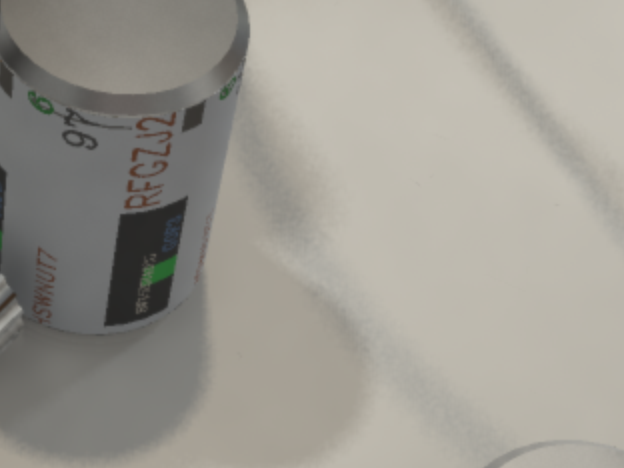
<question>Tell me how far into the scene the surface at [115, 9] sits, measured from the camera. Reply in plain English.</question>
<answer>0.530 m.</answer>
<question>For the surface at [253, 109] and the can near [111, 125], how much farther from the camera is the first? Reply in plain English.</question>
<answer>About 0.151 m further away.</answer>
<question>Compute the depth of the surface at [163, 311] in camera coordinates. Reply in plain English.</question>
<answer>That's 0.595 m.</answer>
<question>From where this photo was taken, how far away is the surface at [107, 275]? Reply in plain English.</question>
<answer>Depth: 0.567 m.</answer>
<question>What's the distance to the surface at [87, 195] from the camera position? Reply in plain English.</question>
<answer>It's roughly 0.538 m from the lens.</answer>
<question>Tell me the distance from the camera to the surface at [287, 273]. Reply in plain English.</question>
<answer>It's 0.623 m away.</answer>
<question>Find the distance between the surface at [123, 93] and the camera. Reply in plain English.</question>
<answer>Close to 0.512 m.</answer>
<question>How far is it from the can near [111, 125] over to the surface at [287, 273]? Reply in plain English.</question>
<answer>I'd say 0.125 m.</answer>
